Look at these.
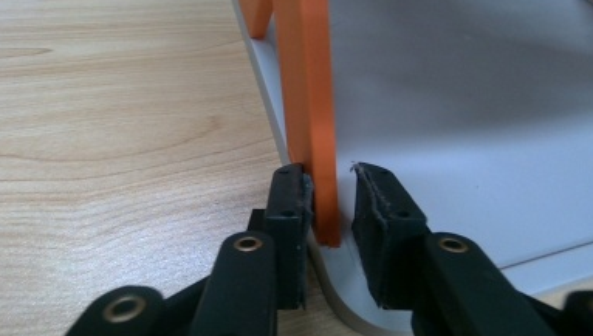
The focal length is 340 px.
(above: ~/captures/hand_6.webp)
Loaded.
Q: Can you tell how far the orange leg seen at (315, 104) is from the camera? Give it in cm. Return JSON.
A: {"answer_cm": 7.6}
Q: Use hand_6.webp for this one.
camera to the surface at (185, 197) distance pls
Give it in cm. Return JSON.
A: {"answer_cm": 12.1}
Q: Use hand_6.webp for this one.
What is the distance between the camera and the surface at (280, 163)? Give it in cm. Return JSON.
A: {"answer_cm": 13.4}
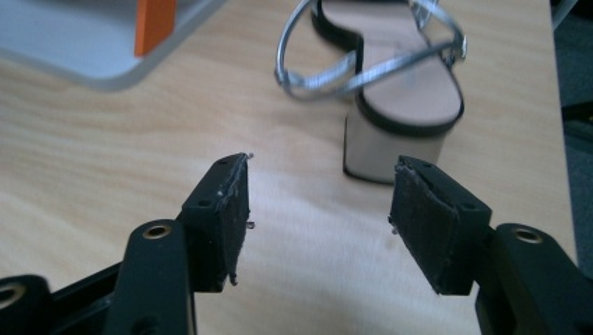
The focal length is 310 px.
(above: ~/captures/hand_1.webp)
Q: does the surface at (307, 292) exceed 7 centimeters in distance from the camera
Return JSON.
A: {"answer": true}
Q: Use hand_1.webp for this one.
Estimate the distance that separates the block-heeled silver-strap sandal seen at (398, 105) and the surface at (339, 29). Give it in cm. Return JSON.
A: {"answer_cm": 11.7}
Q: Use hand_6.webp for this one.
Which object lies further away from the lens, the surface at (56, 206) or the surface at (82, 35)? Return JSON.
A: {"answer": "surface at (82, 35)"}
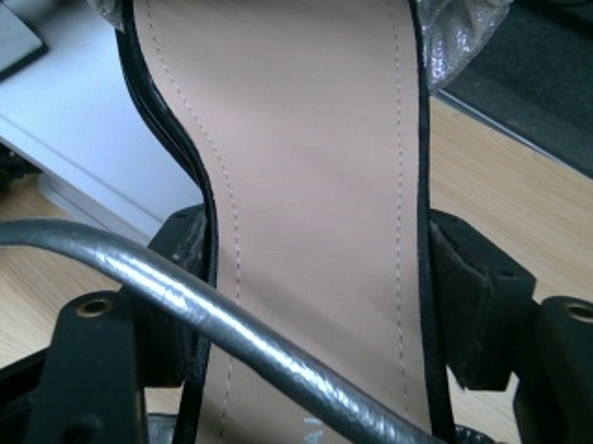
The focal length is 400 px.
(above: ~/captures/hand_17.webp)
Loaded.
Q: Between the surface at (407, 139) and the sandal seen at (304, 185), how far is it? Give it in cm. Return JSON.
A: {"answer_cm": 2.6}
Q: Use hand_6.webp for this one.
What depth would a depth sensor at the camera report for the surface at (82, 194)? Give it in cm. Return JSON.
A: {"answer_cm": 11.8}
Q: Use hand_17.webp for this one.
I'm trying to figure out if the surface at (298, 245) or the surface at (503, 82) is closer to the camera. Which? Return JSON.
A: {"answer": "surface at (298, 245)"}
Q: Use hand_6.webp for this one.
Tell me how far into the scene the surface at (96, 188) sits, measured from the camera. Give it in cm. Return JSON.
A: {"answer_cm": 11.9}
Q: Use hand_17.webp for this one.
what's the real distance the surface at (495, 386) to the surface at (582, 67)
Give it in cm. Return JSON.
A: {"answer_cm": 171.7}
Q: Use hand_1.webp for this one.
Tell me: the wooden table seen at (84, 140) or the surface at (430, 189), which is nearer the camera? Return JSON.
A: {"answer": "surface at (430, 189)"}
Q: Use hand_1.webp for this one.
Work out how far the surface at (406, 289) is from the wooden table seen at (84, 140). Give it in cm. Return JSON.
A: {"answer_cm": 20.8}
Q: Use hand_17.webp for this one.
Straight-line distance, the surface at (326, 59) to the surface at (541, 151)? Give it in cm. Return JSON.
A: {"answer_cm": 138.6}
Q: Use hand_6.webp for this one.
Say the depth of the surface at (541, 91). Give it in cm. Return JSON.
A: {"answer_cm": 16.5}
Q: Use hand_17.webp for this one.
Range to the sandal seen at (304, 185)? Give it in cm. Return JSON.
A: {"answer_cm": 8.8}
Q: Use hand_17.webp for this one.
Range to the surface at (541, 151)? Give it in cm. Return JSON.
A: {"answer_cm": 125.2}
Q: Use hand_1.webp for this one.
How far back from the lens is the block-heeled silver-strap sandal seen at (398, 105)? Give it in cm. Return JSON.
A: {"answer_cm": 15.4}
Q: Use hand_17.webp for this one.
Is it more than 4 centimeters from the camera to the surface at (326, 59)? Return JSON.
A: {"answer": true}
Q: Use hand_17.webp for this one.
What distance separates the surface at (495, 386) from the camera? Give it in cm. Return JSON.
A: {"answer_cm": 7.9}
